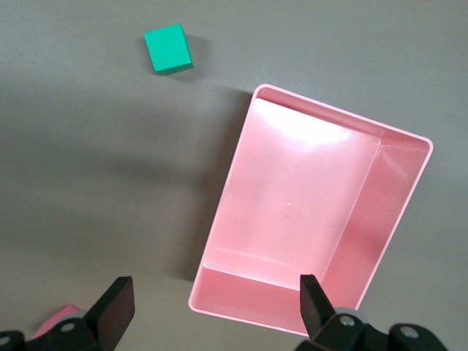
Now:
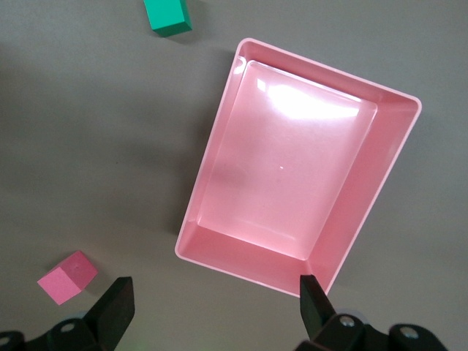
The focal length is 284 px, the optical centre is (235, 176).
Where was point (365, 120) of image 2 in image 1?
[370, 153]
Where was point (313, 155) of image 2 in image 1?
[320, 190]
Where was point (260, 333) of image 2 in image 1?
out of view
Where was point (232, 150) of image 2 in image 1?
[238, 189]
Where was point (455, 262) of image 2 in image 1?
[456, 283]
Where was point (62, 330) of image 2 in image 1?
on the gripper
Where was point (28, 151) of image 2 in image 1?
[9, 201]
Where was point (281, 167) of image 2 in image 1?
[288, 203]
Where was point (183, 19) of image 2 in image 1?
[189, 60]
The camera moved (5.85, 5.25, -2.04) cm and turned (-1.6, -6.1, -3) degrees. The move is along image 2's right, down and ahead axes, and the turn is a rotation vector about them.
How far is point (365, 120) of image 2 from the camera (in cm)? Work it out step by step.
Same point in image 1: (370, 153)
Lens distortion: small
Corrected for the turn = (370, 153) rotated by (1.6, 6.1, 3) degrees = (411, 152)
Parallax in x = 411 − 365 = 46 px
Pixels from centre = 411 − 235 = 176 px
Depth = (focal length × move right − pixels from centre × move ahead) ÷ parallax = (284 × 5.85 − 176 × (-2.04)) ÷ 46 = (1661.4 − (-359.04)) ÷ 46 = 2020.44 ÷ 46 = 43.9 cm
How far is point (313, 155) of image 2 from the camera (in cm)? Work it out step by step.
Same point in image 1: (320, 190)
Lens distortion: small
Corrected for the turn = (320, 190) rotated by (1.6, 6.1, 3) degrees = (353, 188)
Parallax in x = 353 − 313 = 40 px
Pixels from centre = 353 − 235 = 118 px
Depth = (focal length × move right − pixels from centre × move ahead) ÷ parallax = (284 × 5.85 − 118 × (-2.04)) ÷ 40 = (1661.4 − (-240.72)) ÷ 40 = 1902.12 ÷ 40 = 47.6 cm
